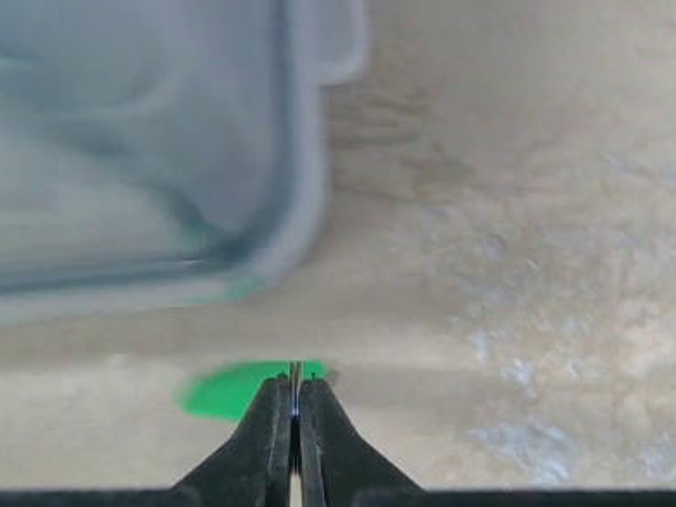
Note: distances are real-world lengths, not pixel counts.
The spot at pixel x=85, y=149 to the spot at pixel x=602, y=47, how far?
19.7 cm
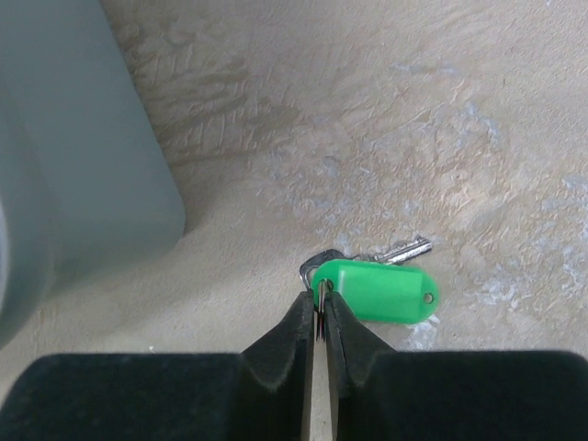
The spot at pixel x=217, y=119 to the spot at pixel x=360, y=228, how far?
7.3 cm
